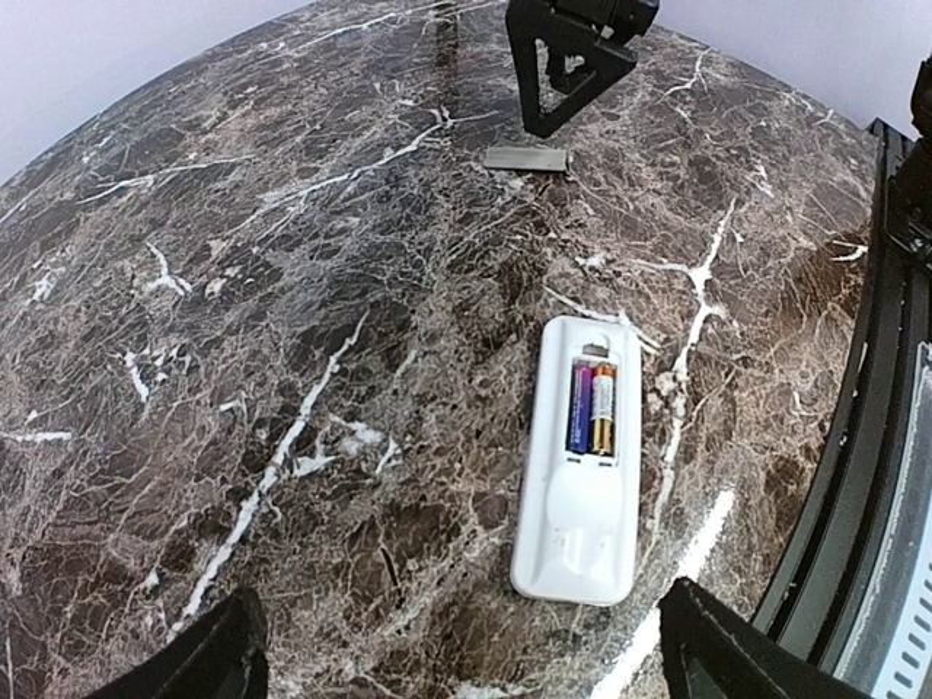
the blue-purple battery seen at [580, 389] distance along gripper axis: 5.0 in.
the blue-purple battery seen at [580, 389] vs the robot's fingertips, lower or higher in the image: Higher.
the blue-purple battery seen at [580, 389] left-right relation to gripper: Right.
